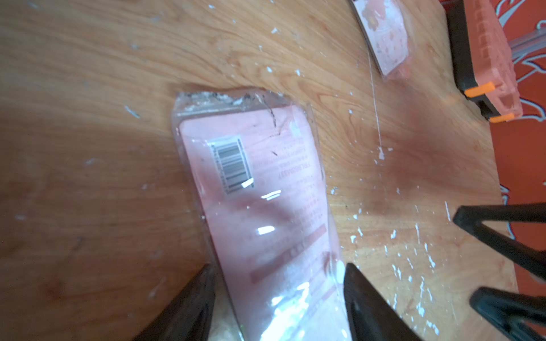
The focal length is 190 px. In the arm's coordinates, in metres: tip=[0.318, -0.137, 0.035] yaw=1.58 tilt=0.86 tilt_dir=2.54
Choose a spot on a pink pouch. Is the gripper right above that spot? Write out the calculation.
Pink pouch: at (245, 137)
Where the gripper would land: (265, 267)
Offset right in the picture ≈ -0.015 m
Offset up in the picture ≈ 0.065 m
Picture right, in the arm's axes = (cos(yaw), sin(yaw)) = (cos(1.58), sin(1.58)) = (-0.009, 1.000)
Picture up, in the arm's axes = (-sin(yaw), cos(yaw)) = (-1.000, -0.009)
Move = offset right × picture right + offset up × picture up = -0.015 × (-0.009, 1.000) + 0.065 × (-1.000, -0.009) = (-0.065, -0.016) m
New position = tip + move = (0.318, -0.137) + (-0.065, -0.016) = (0.253, -0.153) m
Length of the move = √((-0.065)² + (-0.016)²) = 0.067 m
Lined up (within 0.02 m)? 0.067 ≥ 0.02, so no
